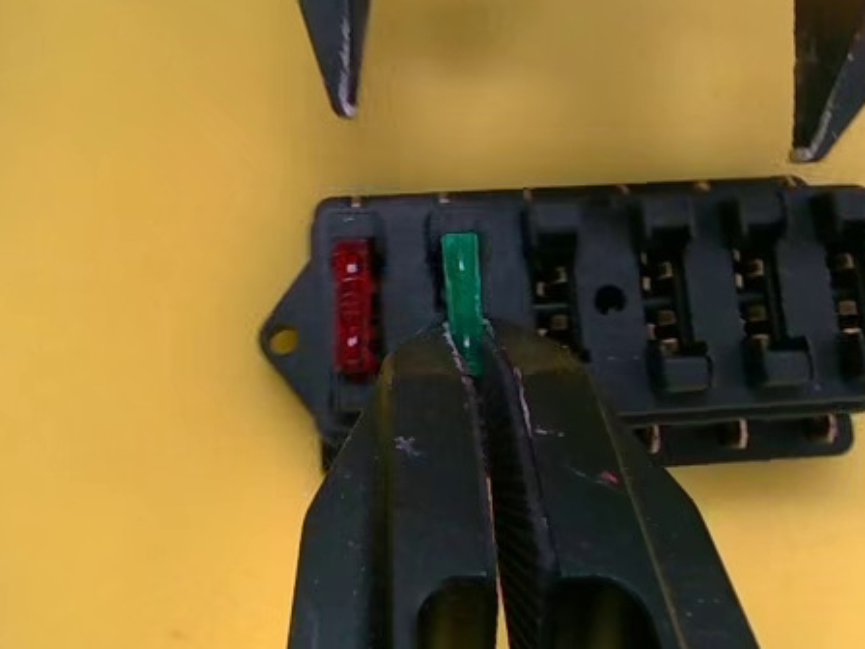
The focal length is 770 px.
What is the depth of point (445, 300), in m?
0.12
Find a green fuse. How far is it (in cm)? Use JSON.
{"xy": [458, 282], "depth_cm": 11.5}
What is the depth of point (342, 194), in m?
0.15
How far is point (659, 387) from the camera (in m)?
0.12
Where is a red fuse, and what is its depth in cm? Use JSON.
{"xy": [356, 310], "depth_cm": 11.7}
